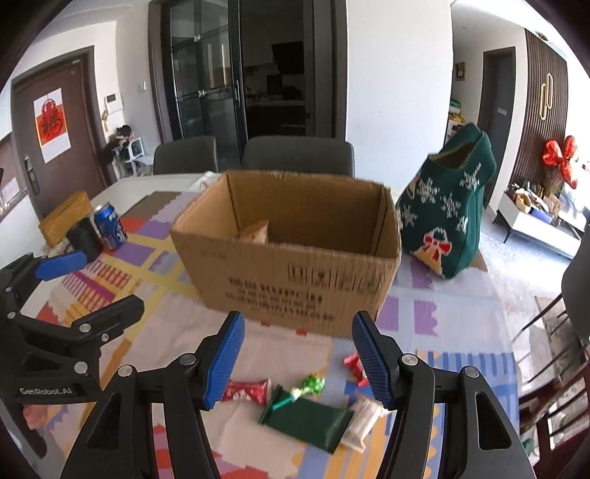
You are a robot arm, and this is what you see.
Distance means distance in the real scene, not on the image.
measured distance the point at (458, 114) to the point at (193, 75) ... 3.684 metres.
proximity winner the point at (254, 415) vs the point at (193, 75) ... The point at (254, 415).
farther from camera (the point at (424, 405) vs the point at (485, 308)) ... The point at (485, 308).
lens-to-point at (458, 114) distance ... 2.443 metres.
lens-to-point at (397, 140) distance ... 1.126 metres.
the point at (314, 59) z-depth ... 1.087 metres.
